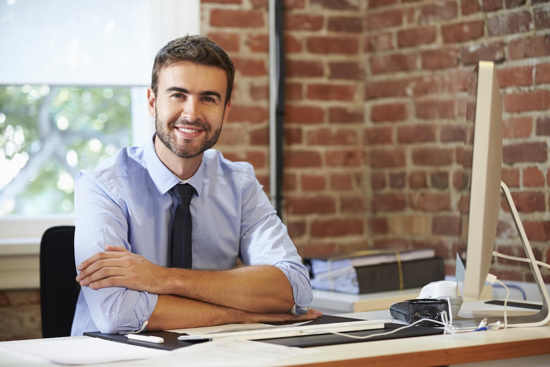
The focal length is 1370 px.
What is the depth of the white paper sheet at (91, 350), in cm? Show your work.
Edge pixels: (0, 343), (163, 352)
Real size parallel to the image plane ≈ 31.5 cm
Size in pixels = √((163 - 0)² + (352 - 343)²) = 163 px
Distance = focal length · real size / size in pixels = 1370 · 31.5 / 163 = 264.8 cm
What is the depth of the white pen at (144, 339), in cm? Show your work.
Edge pixels: (125, 335), (164, 341)
Real size parallel to the image plane ≈ 7.8 cm
Size in pixels = √((164 - 125)² + (341 - 335)²) = 39 px
Distance = focal length · real size / size in pixels = 1370 · 7.8 / 39 = 274.0 cm
